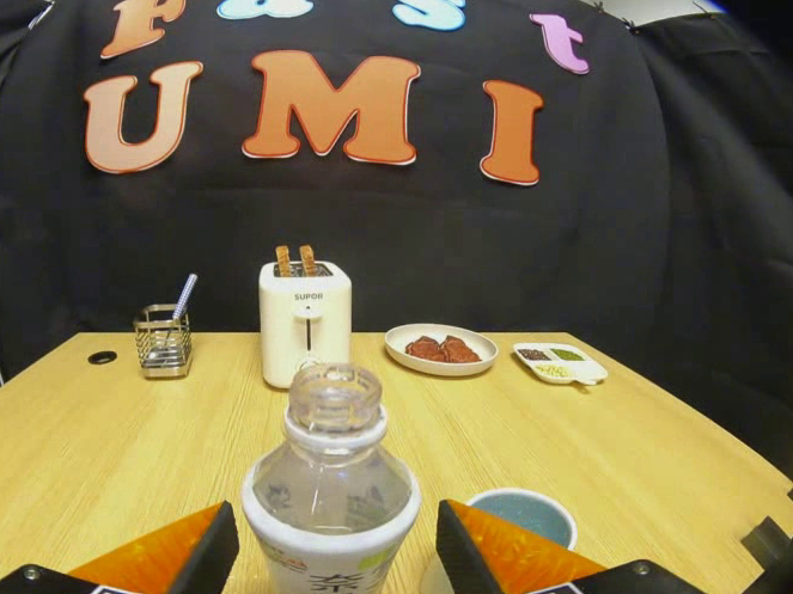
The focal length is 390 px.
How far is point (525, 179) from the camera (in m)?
0.696
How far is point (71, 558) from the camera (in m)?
0.201
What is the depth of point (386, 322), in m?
0.783
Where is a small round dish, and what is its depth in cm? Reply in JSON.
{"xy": [406, 331], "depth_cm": 67.9}
